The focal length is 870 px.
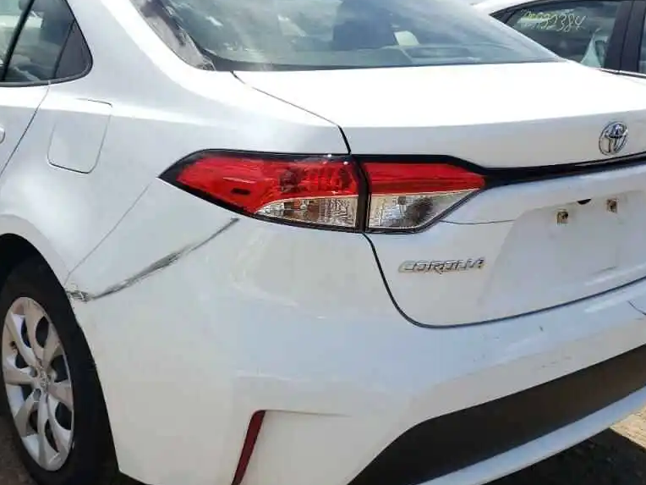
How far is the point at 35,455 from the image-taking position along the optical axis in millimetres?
2561

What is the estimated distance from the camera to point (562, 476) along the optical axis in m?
2.87

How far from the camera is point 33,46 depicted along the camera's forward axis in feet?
8.56

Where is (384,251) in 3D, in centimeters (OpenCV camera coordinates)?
(13, 2, 182)

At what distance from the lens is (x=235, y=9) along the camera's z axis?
2400 millimetres

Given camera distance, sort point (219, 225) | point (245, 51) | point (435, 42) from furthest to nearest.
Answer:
1. point (435, 42)
2. point (245, 51)
3. point (219, 225)

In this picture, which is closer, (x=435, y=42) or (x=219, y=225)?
(x=219, y=225)

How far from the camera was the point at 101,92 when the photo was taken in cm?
225

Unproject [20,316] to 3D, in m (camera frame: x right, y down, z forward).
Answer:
(-0.88, 0.22, 2.51)

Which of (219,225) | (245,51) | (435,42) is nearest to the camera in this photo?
(219,225)

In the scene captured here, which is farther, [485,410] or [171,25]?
[171,25]

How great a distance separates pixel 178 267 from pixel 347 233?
0.38m

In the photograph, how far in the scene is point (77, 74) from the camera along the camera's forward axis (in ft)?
7.78

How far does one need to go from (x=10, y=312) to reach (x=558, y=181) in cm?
159

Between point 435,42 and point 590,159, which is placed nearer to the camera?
point 590,159

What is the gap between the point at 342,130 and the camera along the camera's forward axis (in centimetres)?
180

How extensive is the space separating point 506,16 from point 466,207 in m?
4.15

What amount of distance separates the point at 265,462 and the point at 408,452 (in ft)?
1.03

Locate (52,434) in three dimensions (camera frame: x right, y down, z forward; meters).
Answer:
(-0.78, 0.55, 2.48)

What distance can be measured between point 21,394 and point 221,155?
1.23 m

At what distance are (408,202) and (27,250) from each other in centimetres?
119

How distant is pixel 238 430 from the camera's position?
188 cm

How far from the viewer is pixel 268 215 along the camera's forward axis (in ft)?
5.94
